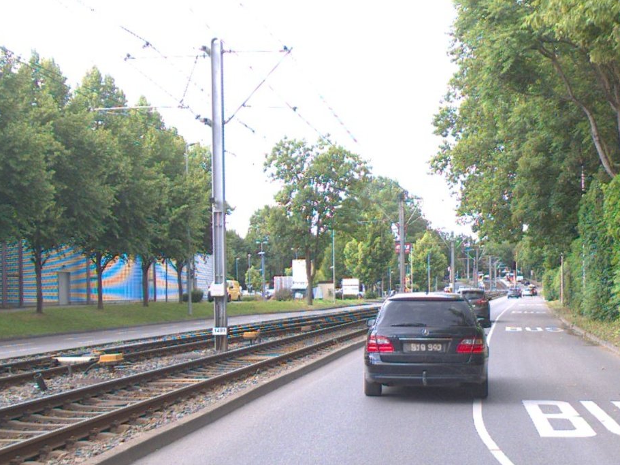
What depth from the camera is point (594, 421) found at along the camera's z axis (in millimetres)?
12730

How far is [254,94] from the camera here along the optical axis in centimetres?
2808

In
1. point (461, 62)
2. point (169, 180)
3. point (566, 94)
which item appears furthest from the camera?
point (169, 180)

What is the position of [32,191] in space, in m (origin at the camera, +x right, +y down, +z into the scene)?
(-11.62, -1.60, 47.64)

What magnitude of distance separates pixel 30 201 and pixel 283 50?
22.9 meters

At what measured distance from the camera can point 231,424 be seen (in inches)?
490

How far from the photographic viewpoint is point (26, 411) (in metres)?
13.7

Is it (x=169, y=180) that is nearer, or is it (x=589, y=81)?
(x=589, y=81)

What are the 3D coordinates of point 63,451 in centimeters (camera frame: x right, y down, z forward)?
(-224, 191, 1020)

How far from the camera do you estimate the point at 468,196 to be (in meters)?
61.2

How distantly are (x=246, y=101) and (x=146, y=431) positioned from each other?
694 inches

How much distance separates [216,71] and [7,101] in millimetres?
21790

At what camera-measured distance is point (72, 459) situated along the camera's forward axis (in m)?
9.38

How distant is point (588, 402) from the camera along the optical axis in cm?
1495

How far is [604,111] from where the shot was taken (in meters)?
41.3

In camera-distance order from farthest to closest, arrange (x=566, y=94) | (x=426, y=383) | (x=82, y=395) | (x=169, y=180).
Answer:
1. (x=169, y=180)
2. (x=566, y=94)
3. (x=82, y=395)
4. (x=426, y=383)

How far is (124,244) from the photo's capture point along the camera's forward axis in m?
65.0

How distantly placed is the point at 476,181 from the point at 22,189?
24810mm

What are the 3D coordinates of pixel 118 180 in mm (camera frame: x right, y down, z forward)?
(-10920, -2797, 64416)

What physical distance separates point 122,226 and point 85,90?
26.4 ft

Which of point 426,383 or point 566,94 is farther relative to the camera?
point 566,94

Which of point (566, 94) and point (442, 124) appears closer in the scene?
point (566, 94)

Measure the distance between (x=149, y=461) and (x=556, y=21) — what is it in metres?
6.47
